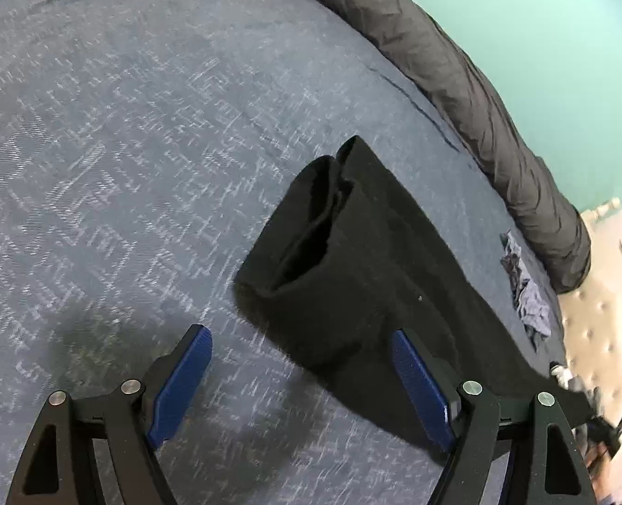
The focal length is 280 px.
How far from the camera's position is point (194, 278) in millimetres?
142

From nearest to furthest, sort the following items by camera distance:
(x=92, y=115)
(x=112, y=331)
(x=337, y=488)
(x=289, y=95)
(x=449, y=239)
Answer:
(x=112, y=331) → (x=92, y=115) → (x=337, y=488) → (x=289, y=95) → (x=449, y=239)

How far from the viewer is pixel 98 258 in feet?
0.367

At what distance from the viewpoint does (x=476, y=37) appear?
62.2 cm

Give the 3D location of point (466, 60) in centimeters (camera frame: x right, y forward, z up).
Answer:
(48.4, 62.9, 58.6)

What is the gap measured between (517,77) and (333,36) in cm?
75.6

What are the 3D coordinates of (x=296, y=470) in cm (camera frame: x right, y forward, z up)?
(-0.8, 13.9, -13.6)

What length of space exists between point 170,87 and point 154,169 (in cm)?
8.5

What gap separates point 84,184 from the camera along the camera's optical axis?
11.5 cm

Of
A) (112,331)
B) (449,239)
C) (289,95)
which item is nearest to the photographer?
(112,331)

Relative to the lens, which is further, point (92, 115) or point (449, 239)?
point (449, 239)

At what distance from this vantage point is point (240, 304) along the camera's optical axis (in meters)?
0.154

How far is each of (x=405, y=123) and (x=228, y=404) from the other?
0.490 metres

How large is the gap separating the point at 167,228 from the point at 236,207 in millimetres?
48

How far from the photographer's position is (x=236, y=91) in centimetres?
22.0

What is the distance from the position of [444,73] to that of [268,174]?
2.259 ft

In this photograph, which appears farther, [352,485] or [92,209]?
[352,485]

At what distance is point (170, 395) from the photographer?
0.069 metres

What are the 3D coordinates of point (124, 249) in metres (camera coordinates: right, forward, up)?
(-0.094, 0.122, 0.001)

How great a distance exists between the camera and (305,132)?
0.255 meters

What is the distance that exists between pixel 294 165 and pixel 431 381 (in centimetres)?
19.2

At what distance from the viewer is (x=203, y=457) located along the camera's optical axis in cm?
11.1

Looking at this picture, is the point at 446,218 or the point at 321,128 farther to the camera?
the point at 446,218
